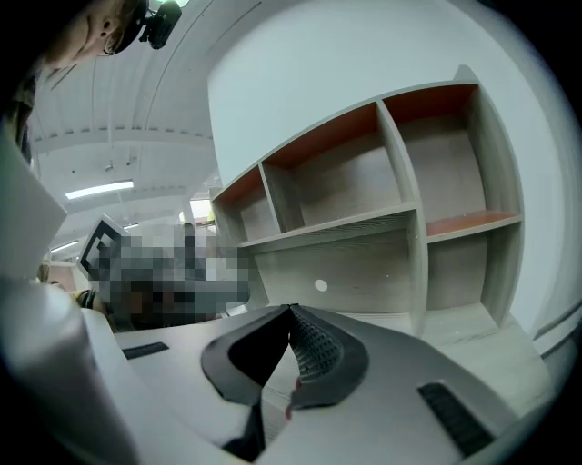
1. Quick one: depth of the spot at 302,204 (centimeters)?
45.3 cm
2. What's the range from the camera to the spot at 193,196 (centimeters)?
325.6 cm
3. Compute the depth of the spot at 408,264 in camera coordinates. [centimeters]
30.9 cm
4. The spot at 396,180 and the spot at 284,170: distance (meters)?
0.330 m
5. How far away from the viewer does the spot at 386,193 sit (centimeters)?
31.0 cm
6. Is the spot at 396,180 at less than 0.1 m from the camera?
No
